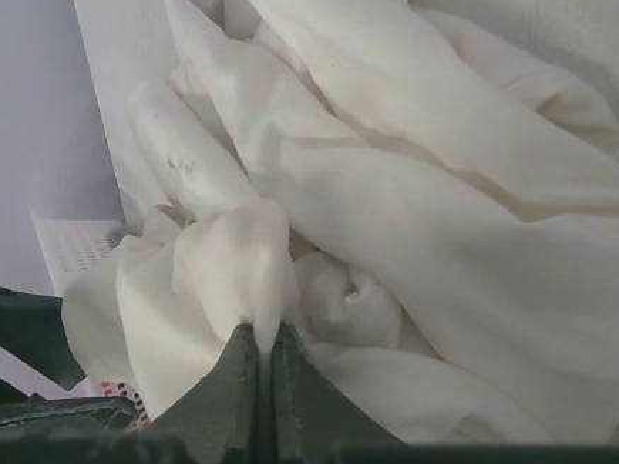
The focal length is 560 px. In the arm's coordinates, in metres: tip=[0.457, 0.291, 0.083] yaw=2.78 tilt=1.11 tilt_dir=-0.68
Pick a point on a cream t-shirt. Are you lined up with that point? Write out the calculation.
Cream t-shirt: pixel (414, 204)
Where the gripper would land if it went straight down: (336, 310)
Offset right in the picture ≈ -0.001 m
Offset up in the picture ≈ 0.026 m
Picture right, in the arm's axes = (cos(yaw), sin(yaw)) = (cos(2.78), sin(2.78)) = (-0.935, 0.354)
Picture up, in the arm's axes = (-sin(yaw), cos(yaw)) = (-0.354, -0.935)
Move = offset right * picture right + offset up * picture up = -0.001 * (-0.935, 0.354) + 0.026 * (-0.354, -0.935) = (-0.008, -0.025) m
Target = tip + move = (0.457, 0.291) + (-0.008, -0.025) = (0.449, 0.266) m
Distance to move = sqrt((-0.008)^2 + (-0.025)^2) = 0.026 m
Lined up (within 0.02 m)? 0.026 >= 0.02, so no
